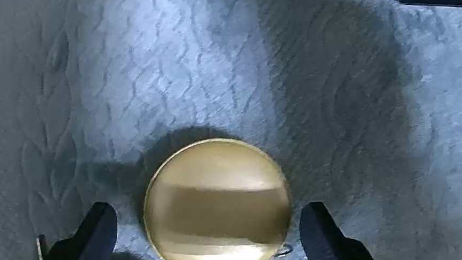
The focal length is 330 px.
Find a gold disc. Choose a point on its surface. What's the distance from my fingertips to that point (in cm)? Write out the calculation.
Where the fingertips would meet: pixel (204, 209), depth ≈ 13.1 cm
Gold disc: pixel (218, 203), depth ≈ 11.6 cm
Forward = object depth - fingertip depth = 11.6 - 13.1 = -1.5 cm
Right of the fingertips ≈ 0.5 cm
Down from the fingertips ≈ -0.6 cm
Total distance = √(forward² + right² + down²) = √((-1.5)² + 0.5² + (-0.6)²) = 1.7 cm
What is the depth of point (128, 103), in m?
0.13
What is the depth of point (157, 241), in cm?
11.5
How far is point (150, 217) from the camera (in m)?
0.12
